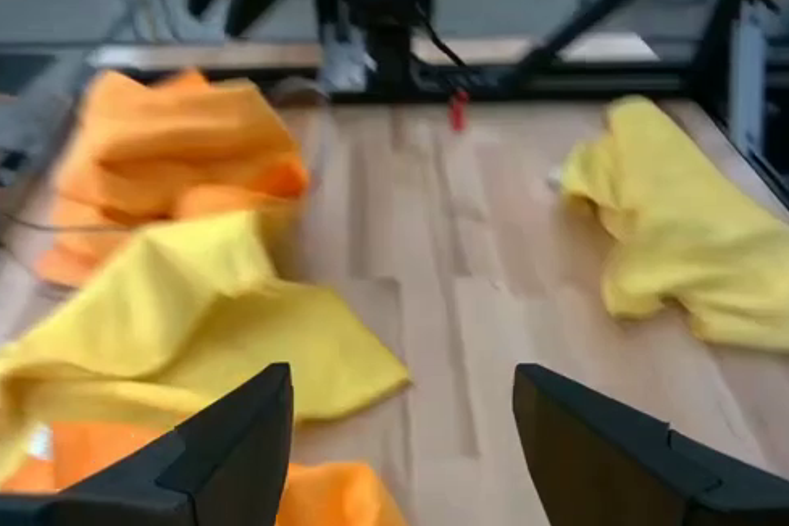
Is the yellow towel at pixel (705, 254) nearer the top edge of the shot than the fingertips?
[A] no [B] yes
[B]
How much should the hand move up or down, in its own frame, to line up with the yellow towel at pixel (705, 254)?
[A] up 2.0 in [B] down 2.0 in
[B]
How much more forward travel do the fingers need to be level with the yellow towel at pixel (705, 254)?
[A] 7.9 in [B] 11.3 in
[B]
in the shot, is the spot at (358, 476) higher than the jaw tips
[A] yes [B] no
[B]
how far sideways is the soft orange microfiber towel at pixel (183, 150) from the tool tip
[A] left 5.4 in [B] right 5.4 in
[A]
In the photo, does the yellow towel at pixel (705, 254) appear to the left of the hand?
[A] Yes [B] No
[B]
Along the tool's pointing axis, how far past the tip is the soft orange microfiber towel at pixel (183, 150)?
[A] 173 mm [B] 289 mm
[B]
